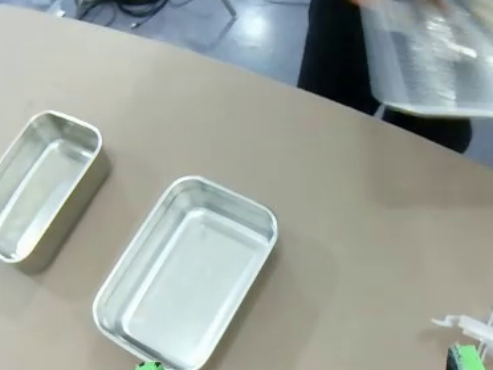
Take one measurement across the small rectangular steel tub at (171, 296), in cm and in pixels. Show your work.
True span ≈ 12.6 cm
Edge pixels: (132, 241), (238, 303)
Span in pixels = √((238 − 132)² + (303 − 241)²) = 123 px
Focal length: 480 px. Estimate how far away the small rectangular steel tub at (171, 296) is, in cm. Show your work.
Distance from the camera = focal length × true span / span in pixels = 480 × 12.6 / 123 = 49.2 cm
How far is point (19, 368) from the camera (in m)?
0.46
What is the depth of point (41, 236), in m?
0.47
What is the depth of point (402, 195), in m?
0.54
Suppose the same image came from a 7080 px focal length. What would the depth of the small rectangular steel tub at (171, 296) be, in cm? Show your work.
Distance from the camera = focal length × true span / span in pixels = 7080 × 12.6 / 123 = 725.3 cm
